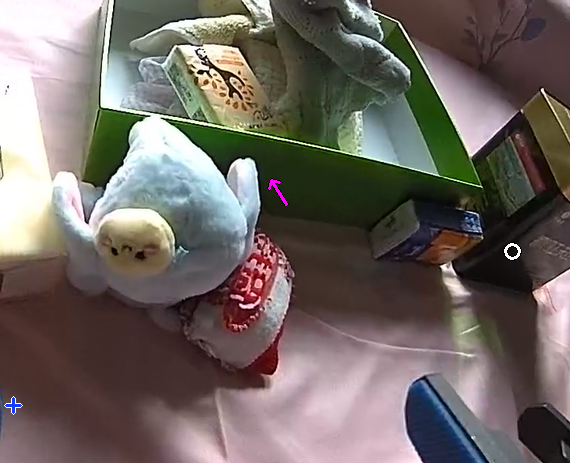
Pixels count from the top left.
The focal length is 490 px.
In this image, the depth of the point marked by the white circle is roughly 0.361 m.
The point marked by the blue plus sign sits 0.181 m from the camera.
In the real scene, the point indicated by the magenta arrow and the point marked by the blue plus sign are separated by 0.187 m, point to point.
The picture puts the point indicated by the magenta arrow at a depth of 0.285 m.
